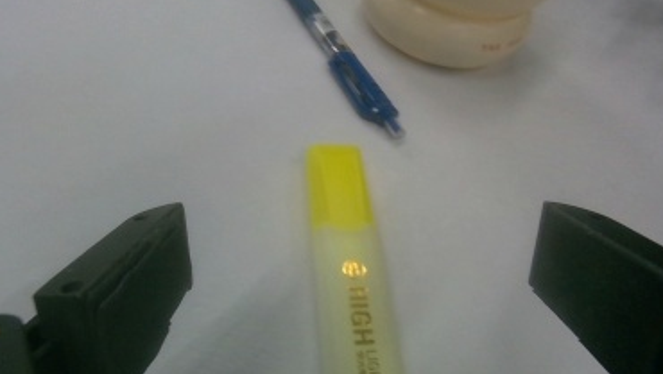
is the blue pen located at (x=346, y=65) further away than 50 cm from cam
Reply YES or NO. NO
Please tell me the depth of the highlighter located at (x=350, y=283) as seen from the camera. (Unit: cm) 13.7 cm
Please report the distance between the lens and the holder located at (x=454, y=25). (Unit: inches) 8.0 in
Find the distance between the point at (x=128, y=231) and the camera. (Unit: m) 0.077 m
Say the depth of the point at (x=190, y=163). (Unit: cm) 16.4 cm
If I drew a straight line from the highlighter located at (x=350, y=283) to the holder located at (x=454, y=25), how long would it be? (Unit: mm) 146 mm
